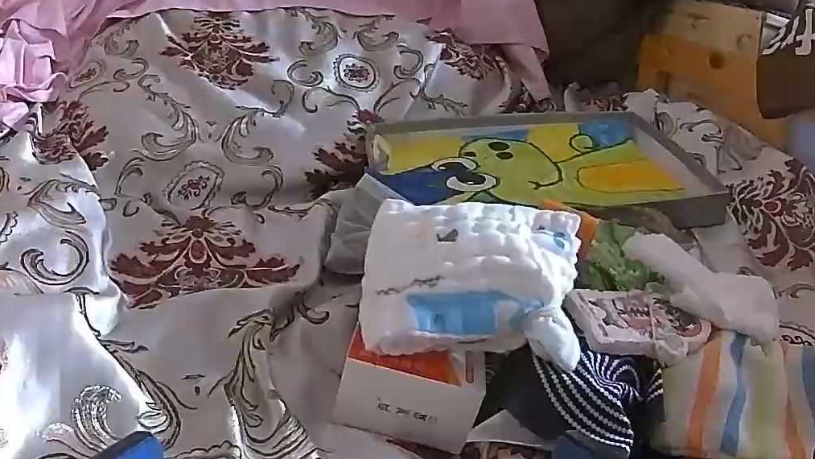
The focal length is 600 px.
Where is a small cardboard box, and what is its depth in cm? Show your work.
Pixel: (424, 399)
Opposite edges: (344, 371), (479, 406)
Size in the image = √((479 - 344)² + (406 - 371)²) = 139 px
True size ≈ 7.4 cm
Depth = focal length × true size / size in the image = 600 × 7.4 / 139 = 31.9 cm
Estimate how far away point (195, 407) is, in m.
0.320
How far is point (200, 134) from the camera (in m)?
0.666
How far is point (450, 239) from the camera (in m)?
0.333
